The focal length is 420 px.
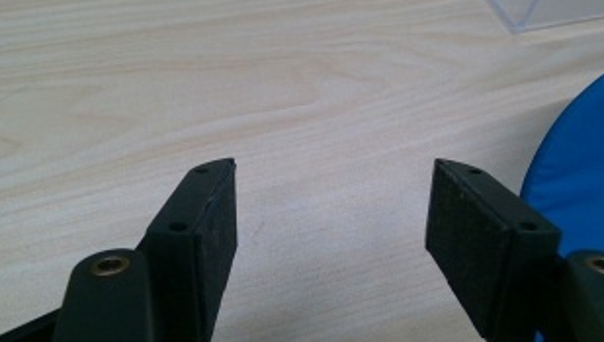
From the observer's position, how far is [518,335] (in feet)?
0.261

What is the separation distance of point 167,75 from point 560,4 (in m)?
0.181

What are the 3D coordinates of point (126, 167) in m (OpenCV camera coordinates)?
(-0.064, -0.001, 0.154)

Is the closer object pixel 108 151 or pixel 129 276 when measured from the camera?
pixel 129 276

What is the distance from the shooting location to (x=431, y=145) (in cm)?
16.7

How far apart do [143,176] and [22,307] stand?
0.055m

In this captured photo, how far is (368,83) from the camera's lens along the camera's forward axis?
184 millimetres

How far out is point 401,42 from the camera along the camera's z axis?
0.200 m

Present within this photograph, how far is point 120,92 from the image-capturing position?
0.173 metres

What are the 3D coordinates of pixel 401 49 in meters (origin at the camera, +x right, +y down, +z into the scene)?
(0.046, -0.055, 0.196)

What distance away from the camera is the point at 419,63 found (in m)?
0.192

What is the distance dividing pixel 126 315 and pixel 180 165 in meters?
0.101

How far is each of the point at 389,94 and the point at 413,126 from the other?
1.8 cm

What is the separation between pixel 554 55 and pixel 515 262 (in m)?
0.165

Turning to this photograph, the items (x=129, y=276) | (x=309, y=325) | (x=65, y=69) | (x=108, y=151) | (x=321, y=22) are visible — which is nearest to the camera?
(x=129, y=276)

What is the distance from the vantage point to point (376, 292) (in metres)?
0.133

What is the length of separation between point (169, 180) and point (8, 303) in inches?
2.39

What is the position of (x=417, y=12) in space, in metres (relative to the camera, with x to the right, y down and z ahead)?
(0.057, -0.078, 0.212)

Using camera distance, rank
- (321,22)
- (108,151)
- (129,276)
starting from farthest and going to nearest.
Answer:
(321,22)
(108,151)
(129,276)

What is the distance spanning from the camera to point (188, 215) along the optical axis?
8.0 cm

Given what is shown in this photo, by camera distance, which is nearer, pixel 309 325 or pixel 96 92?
pixel 309 325

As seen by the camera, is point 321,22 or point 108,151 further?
point 321,22

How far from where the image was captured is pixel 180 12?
0.665 ft
